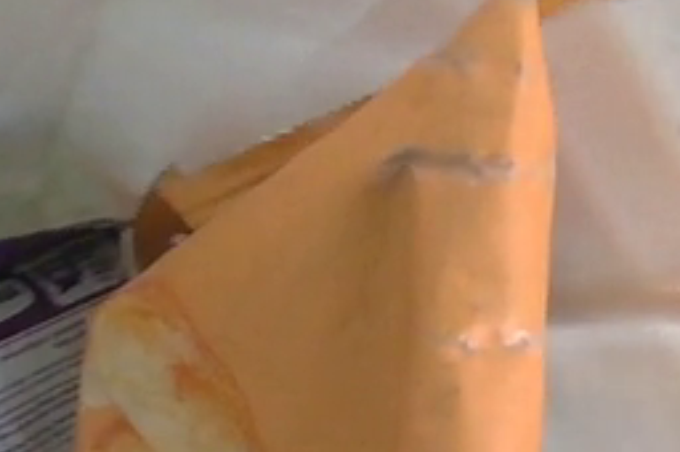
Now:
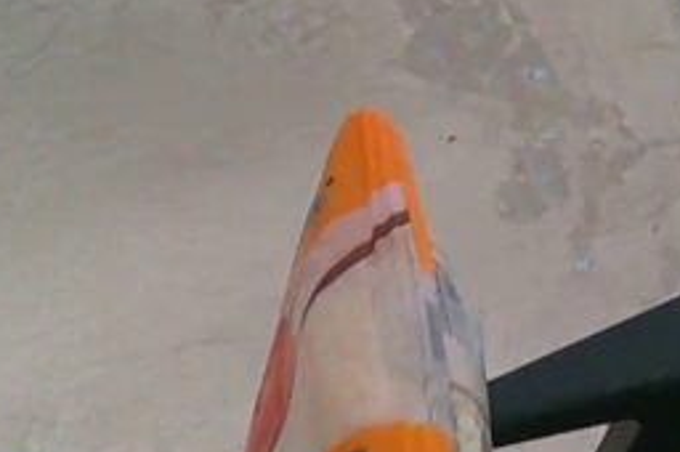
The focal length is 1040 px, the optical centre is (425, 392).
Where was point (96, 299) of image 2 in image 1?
out of view
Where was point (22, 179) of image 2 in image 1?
out of view
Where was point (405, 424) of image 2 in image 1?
moved
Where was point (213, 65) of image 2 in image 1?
out of view
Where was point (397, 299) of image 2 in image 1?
moved
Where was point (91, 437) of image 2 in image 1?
out of view
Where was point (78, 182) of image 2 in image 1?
out of view
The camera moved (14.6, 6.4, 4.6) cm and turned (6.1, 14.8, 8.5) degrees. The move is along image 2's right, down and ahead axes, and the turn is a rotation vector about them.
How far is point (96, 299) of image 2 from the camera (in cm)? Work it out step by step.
In image 1: out of view, so can't triangulate
Depth by eye ~ 38.5 cm
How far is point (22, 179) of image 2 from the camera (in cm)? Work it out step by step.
In image 1: out of view, so can't triangulate
Depth by eye ~ 37.4 cm
